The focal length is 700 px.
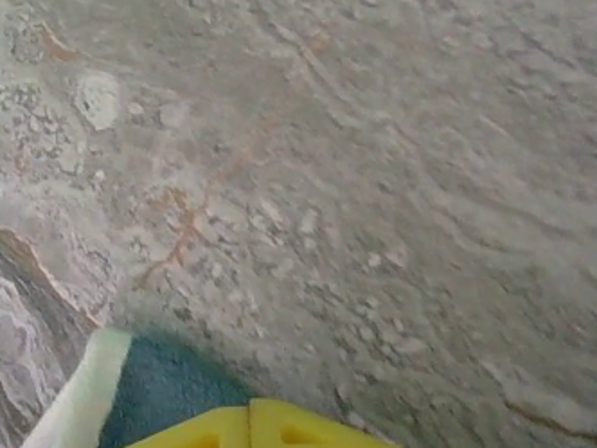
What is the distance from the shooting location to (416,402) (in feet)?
0.33

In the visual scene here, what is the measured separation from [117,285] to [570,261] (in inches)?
2.92

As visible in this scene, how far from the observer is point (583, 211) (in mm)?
86

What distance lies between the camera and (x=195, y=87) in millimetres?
109

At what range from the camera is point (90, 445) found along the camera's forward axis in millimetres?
112

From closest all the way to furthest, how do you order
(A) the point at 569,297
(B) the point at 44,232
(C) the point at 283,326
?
(A) the point at 569,297
(C) the point at 283,326
(B) the point at 44,232

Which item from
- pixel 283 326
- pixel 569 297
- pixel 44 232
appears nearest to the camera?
pixel 569 297

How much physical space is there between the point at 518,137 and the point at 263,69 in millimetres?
37

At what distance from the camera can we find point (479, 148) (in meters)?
0.09

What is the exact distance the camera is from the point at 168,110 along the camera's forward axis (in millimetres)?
112

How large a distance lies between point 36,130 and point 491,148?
0.271 feet

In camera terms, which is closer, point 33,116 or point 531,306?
point 531,306

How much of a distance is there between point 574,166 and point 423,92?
2.0 centimetres

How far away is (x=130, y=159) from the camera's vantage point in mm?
117

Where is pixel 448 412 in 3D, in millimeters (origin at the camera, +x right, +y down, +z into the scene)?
(20, 25, 98)

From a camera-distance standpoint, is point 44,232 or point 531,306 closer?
point 531,306

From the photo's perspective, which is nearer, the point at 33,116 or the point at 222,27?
the point at 222,27

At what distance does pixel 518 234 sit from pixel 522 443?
2.7 centimetres

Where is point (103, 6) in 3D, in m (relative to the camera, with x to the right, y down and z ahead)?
(-0.033, -0.037, 0.115)

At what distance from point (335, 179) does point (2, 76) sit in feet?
0.24

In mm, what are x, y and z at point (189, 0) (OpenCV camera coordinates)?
(-17, -35, 107)

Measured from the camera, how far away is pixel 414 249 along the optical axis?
0.317 feet

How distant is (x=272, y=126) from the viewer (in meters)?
0.10
